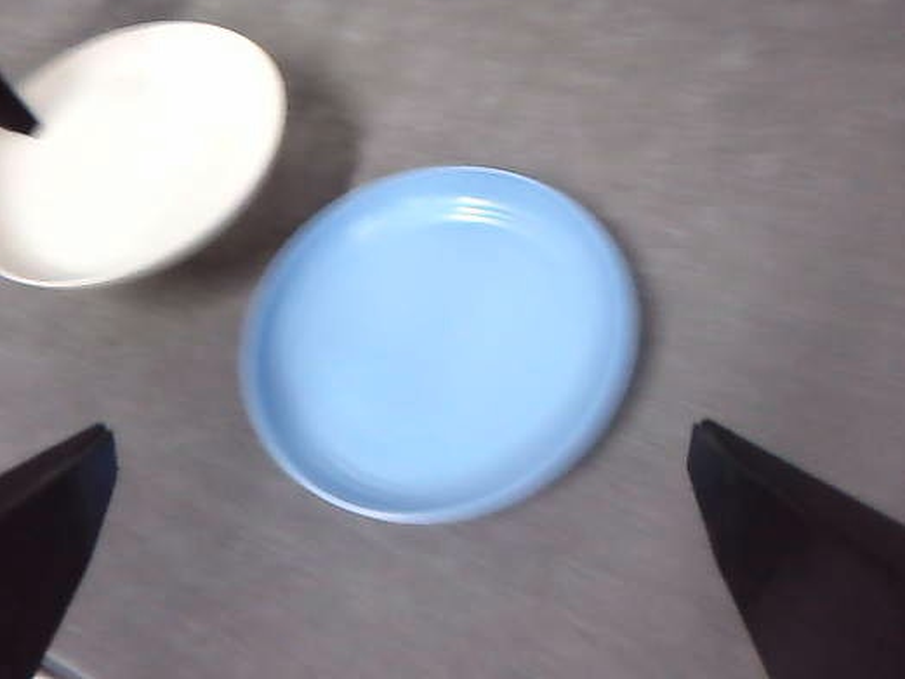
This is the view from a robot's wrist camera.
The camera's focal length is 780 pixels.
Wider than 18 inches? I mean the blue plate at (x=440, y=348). Nope.
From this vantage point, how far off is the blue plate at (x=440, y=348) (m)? 0.418 meters.
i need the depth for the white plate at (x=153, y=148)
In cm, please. 50.9 centimeters.
